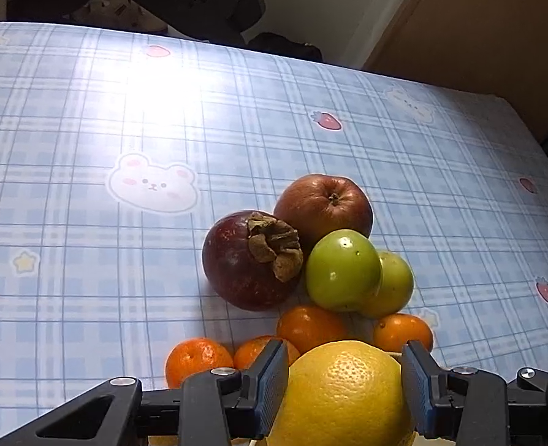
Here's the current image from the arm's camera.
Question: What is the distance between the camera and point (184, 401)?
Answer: Estimated at 8.9 cm.

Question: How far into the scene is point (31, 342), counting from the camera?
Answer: Around 20.5 cm.

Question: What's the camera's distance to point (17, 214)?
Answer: About 24.3 cm from the camera.

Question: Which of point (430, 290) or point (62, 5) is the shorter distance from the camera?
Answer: That's point (430, 290).

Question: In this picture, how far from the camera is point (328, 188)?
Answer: Depth: 27.7 cm.

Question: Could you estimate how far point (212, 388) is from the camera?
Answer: Estimated at 9.5 cm.

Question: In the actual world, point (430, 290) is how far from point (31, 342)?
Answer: Roughly 26.1 cm in a straight line.

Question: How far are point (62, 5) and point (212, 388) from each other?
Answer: Close to 115.8 cm.

